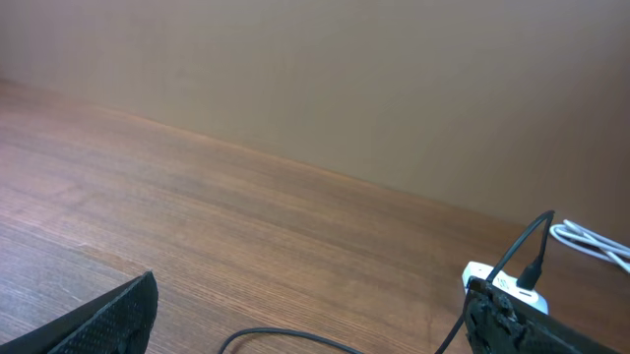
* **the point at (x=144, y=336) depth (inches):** 3
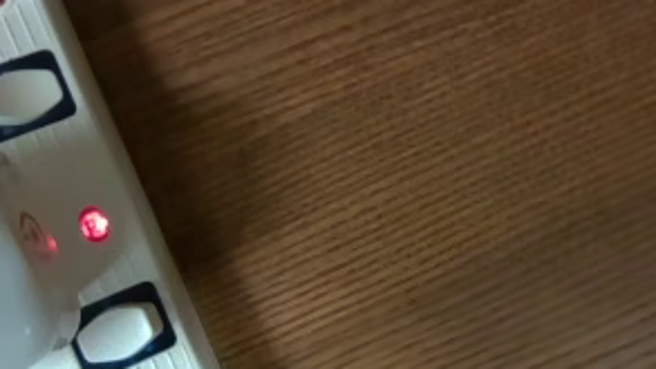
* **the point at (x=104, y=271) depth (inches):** 6
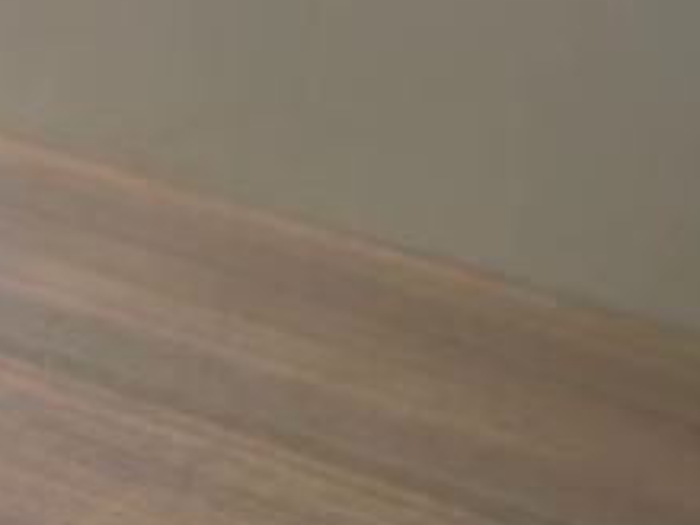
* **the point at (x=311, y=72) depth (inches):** 24
